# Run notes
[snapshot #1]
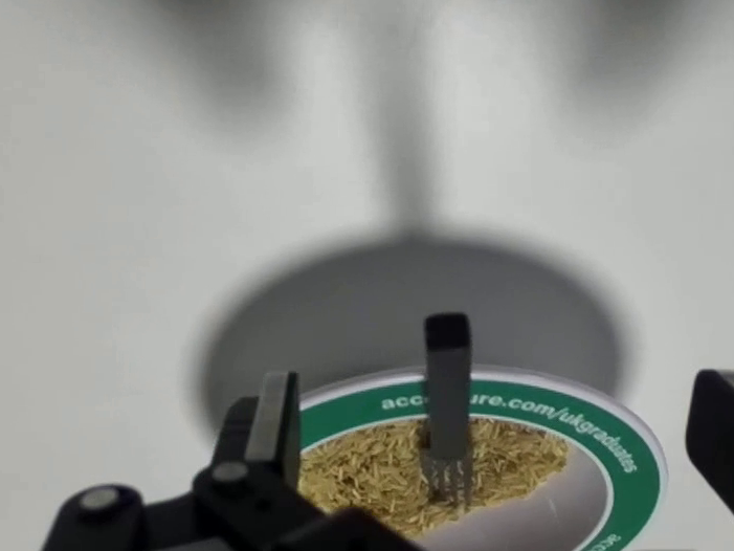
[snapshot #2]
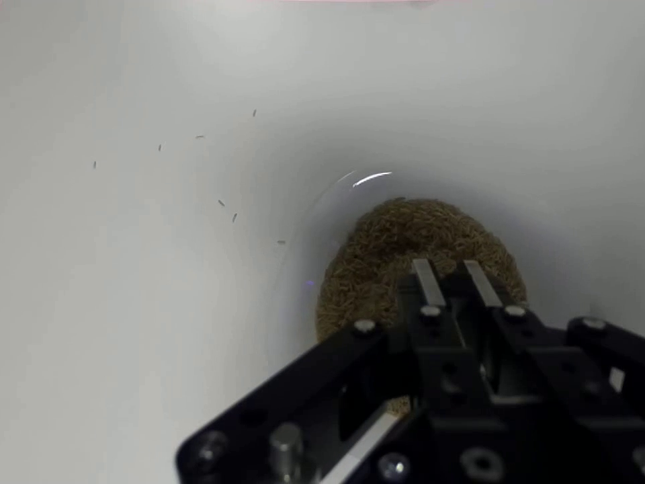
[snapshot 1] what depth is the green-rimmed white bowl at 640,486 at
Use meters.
0.247
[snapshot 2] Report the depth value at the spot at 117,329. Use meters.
0.396
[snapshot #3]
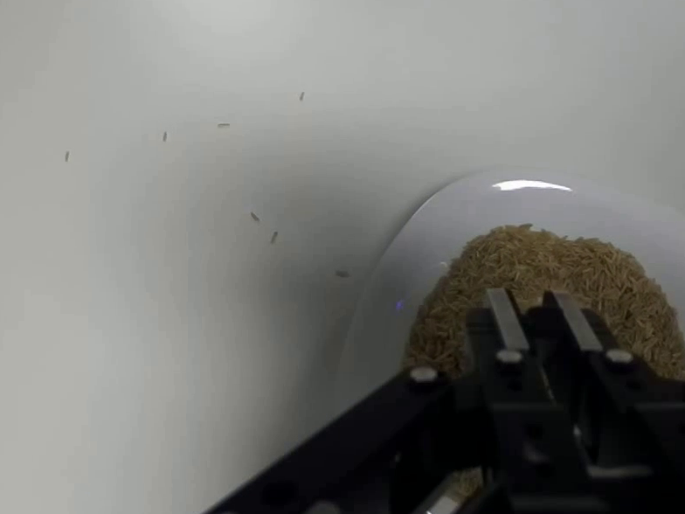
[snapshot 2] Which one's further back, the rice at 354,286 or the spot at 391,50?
spot at 391,50
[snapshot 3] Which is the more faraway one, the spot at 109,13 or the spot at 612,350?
spot at 109,13
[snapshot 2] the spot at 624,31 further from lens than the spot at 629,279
yes
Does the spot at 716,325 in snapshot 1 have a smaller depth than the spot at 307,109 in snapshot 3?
yes
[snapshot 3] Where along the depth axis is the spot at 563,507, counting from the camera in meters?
0.077
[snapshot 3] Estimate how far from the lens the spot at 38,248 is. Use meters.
0.397
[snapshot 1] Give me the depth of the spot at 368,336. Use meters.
0.260
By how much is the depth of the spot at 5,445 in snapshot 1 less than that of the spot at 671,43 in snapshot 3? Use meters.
0.096
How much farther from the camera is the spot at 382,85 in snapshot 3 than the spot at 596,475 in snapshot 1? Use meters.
0.152
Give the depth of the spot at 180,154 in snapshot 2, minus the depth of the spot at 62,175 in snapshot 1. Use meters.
0.226
